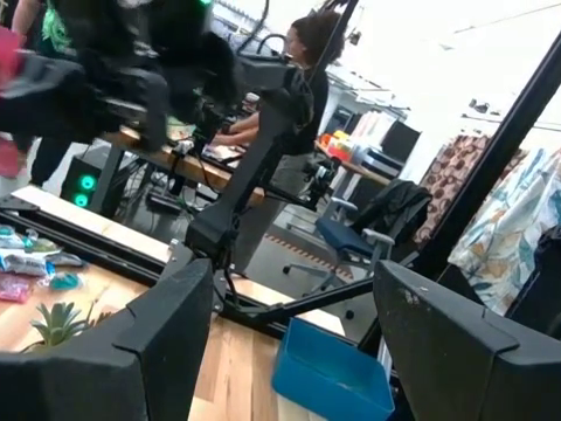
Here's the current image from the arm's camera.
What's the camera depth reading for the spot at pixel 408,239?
10.0 ft from the camera.

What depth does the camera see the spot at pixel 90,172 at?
6.5 ft from the camera.

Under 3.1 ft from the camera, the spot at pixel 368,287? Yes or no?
yes

